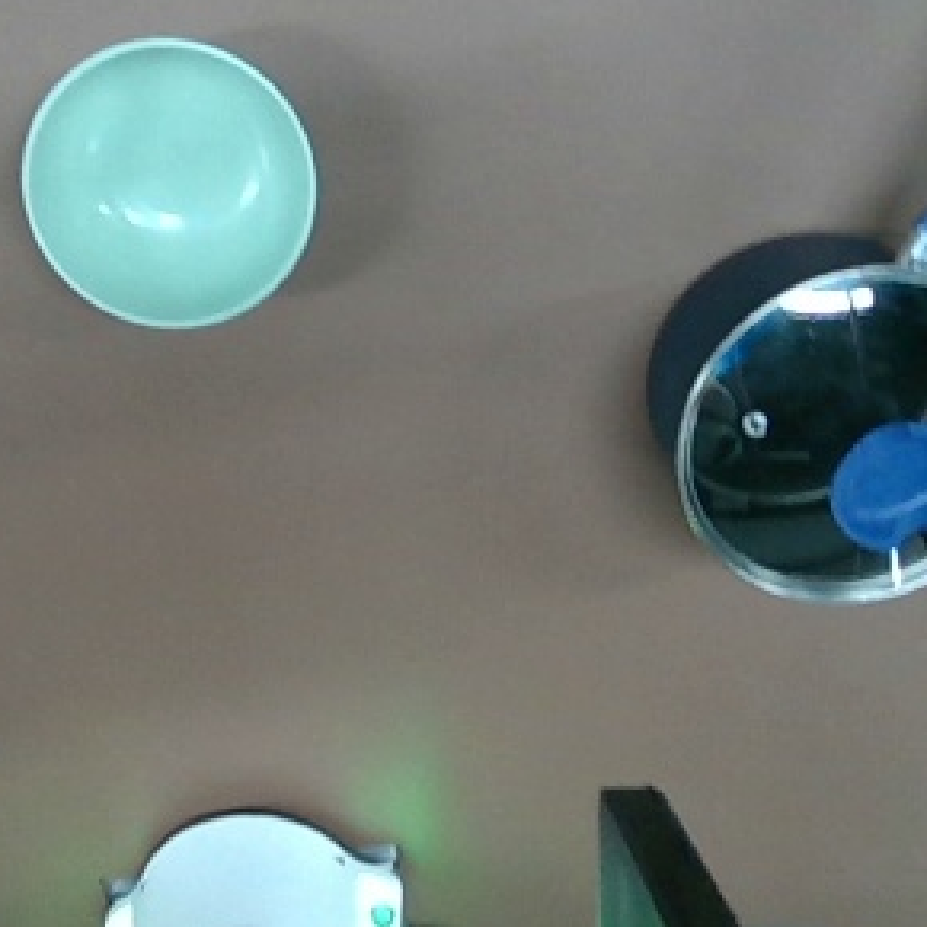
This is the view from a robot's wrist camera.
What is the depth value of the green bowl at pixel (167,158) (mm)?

That's 611 mm.

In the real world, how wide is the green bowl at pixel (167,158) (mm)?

136 mm, roughly.

